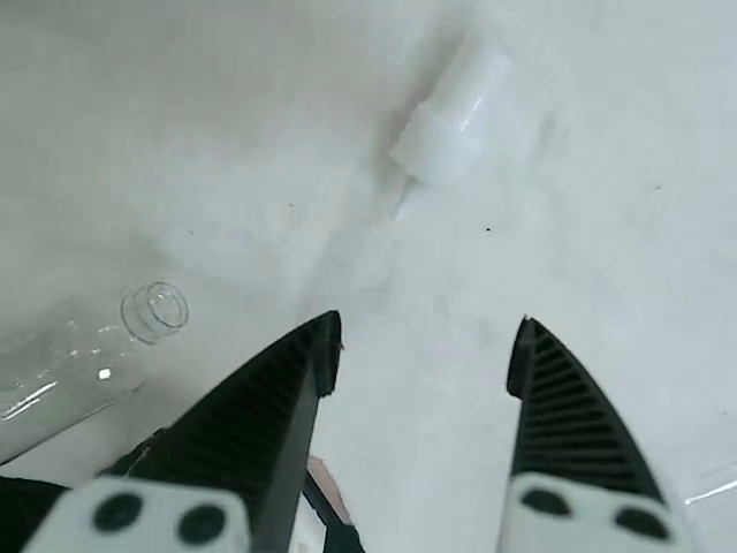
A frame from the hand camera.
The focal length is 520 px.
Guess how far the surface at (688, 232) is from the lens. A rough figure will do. Close to 18 centimetres.
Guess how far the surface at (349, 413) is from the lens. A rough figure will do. Close to 23 centimetres.
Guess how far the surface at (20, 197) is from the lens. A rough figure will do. Close to 19 centimetres.
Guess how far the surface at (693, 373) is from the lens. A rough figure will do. Close to 20 centimetres.
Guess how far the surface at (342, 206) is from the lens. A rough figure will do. Close to 18 centimetres.
